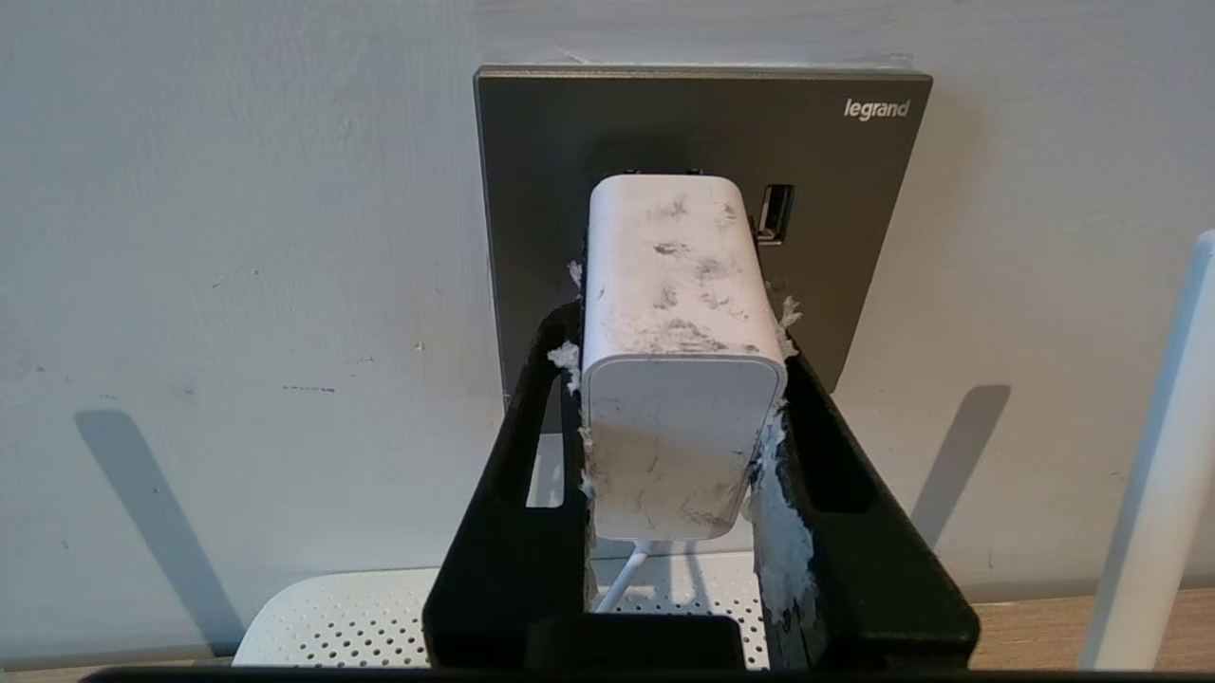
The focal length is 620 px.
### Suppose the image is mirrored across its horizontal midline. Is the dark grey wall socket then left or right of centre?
right

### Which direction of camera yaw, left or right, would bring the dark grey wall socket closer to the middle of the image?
right

